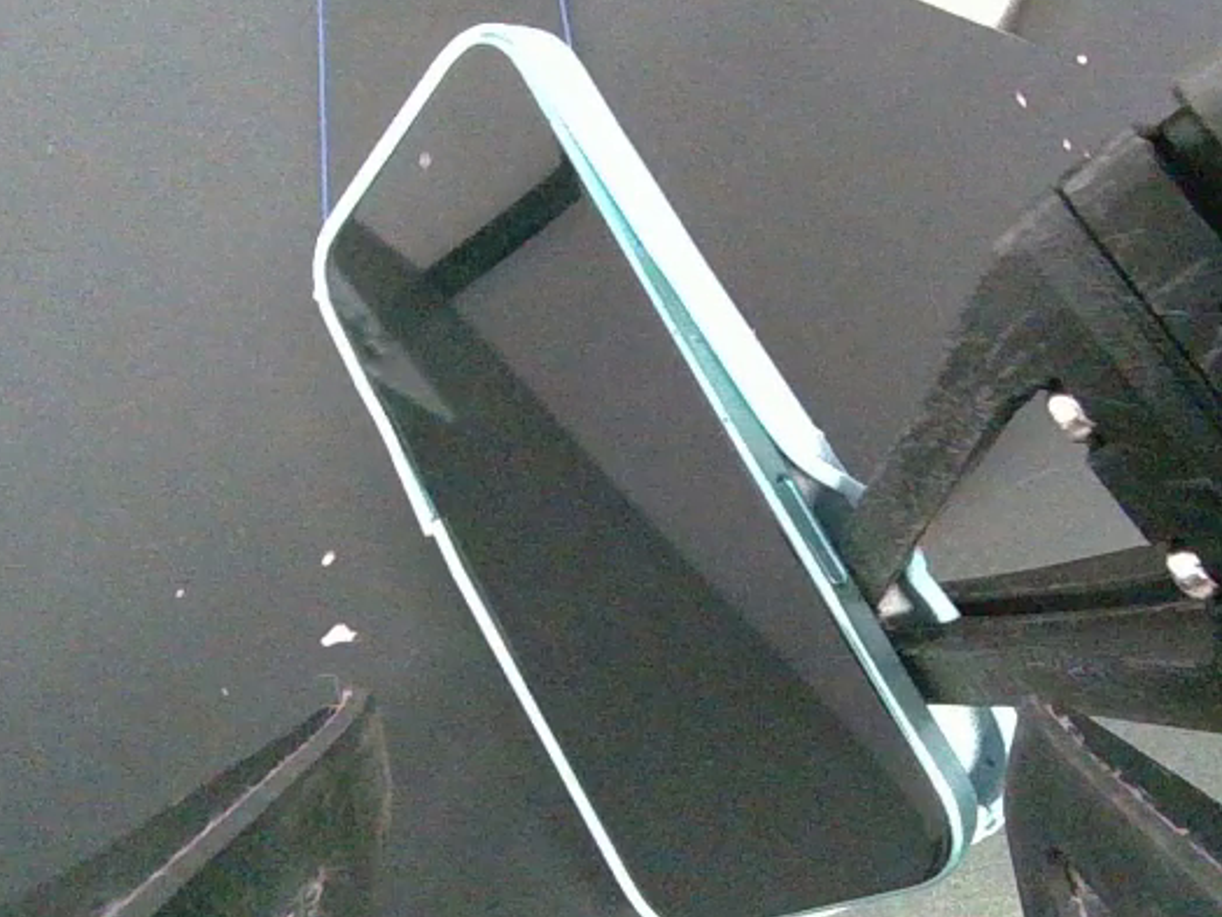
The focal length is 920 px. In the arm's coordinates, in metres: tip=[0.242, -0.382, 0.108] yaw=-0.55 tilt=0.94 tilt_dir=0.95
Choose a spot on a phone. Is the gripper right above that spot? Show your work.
Phone: at (707, 778)
Where the gripper would land: (662, 820)
Offset right in the picture ≈ 0.007 m
Offset up in the picture ≈ 0.006 m
Picture right, in the arm's axes = (cos(yaw), sin(yaw)) = (cos(-0.55), sin(-0.55)) = (0.853, -0.523)
Picture up, in the arm's axes = (-sin(yaw), cos(yaw)) = (0.523, 0.853)
Move = offset right · picture right + offset up · picture up = 0.007 · (0.853, -0.523) + 0.006 · (0.523, 0.853) = (0.009, 0.001) m
Goal = tip + move = (0.242, -0.382) + (0.009, 0.001) = (0.251, -0.381) m
Distance to move = √(0.009² + 0.001²) = 0.009 m
Lined up (within 0.02 m)? 0.009 < 0.02, so yes
